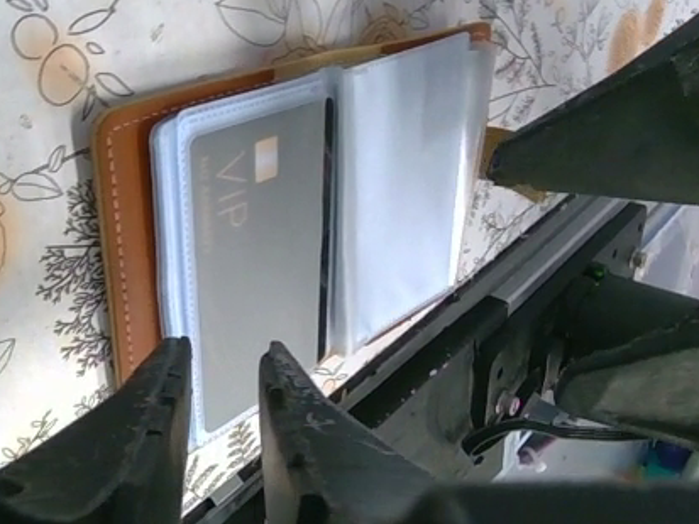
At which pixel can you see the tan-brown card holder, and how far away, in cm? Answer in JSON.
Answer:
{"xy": [126, 213], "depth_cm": 15.9}

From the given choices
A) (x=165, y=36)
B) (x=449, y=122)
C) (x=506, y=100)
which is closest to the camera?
(x=165, y=36)

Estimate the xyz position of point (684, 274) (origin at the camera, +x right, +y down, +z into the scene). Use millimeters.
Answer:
(293, 11, 699)

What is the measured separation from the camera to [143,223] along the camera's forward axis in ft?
0.54

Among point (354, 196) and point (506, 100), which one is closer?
point (354, 196)

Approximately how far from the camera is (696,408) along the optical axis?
6.06 inches

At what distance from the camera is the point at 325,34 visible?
0.682 feet

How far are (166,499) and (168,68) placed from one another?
101 mm

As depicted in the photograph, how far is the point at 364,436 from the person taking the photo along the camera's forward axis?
0.10 meters

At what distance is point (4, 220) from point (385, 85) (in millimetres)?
117

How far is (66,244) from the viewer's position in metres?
0.15

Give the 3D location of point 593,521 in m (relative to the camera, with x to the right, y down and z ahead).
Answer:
(0.011, 0.012, 0.035)

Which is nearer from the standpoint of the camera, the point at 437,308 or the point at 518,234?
the point at 437,308

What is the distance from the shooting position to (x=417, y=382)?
323 millimetres

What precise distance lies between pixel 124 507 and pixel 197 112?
0.365 ft

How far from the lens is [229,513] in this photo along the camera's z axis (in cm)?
24.1

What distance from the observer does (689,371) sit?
148 mm

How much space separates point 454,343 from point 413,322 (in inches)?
1.60
